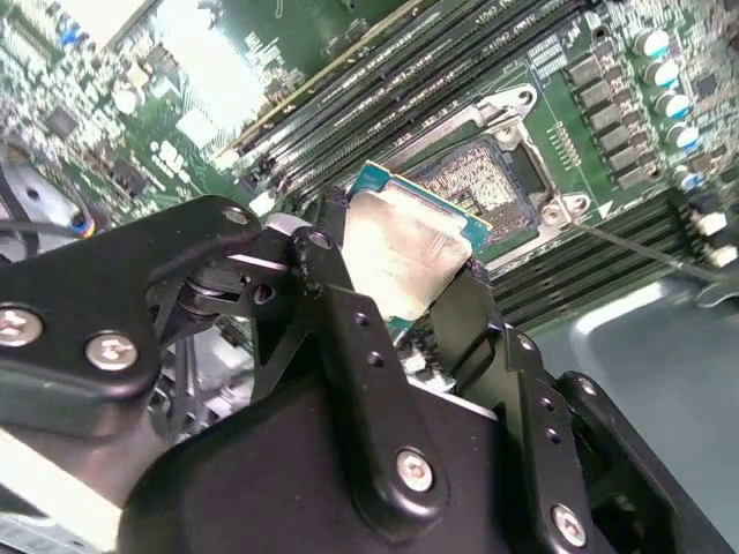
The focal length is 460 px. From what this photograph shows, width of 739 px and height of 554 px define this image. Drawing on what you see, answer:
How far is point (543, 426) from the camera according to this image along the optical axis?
0.086 metres

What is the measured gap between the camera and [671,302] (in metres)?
0.218

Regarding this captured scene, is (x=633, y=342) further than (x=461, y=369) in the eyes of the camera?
Yes

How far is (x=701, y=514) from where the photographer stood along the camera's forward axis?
0.086m

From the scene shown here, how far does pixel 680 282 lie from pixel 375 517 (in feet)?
0.732

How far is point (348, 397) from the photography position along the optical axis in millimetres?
70

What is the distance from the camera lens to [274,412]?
0.224ft

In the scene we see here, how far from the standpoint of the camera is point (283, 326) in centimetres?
10.8

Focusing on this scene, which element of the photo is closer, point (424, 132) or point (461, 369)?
point (461, 369)

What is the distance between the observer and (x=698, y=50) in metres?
0.166

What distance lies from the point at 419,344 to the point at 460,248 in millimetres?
109

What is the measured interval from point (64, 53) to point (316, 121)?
0.327 feet

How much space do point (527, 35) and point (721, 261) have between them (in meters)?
0.129

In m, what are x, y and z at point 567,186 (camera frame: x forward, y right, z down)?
(0.198, 0.087, -0.038)

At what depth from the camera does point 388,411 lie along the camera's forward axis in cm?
6.9

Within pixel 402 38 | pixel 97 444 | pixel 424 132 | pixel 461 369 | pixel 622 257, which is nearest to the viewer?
pixel 97 444

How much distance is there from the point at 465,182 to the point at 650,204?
83 millimetres

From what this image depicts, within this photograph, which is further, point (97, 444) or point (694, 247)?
point (694, 247)

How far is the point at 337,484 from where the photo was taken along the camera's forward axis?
0.063m

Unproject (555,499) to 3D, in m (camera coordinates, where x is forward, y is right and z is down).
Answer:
(0.071, 0.029, 0.035)

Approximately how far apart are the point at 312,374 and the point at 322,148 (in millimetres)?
131

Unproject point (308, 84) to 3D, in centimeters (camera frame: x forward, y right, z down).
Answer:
(17.4, -2.2, -7.3)

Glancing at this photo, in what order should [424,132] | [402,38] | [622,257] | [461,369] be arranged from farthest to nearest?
1. [622,257]
2. [424,132]
3. [402,38]
4. [461,369]
